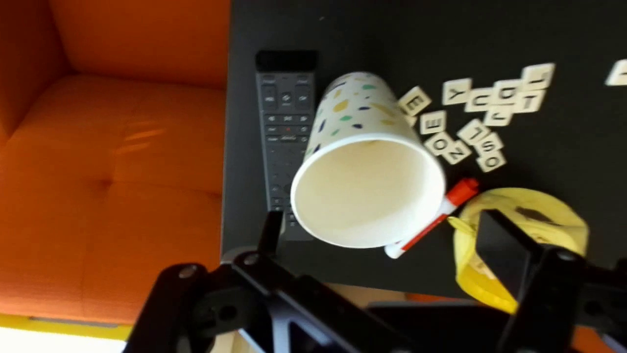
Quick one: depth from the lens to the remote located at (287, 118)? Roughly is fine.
Estimated at 11in.
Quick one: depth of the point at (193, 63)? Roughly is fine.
Estimated at 29in.
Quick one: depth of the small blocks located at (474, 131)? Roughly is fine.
Estimated at 12in.
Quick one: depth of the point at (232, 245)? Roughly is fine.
Estimated at 16in.
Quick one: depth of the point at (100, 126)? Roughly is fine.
Estimated at 26in.
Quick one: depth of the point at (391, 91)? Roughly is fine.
Estimated at 11in.
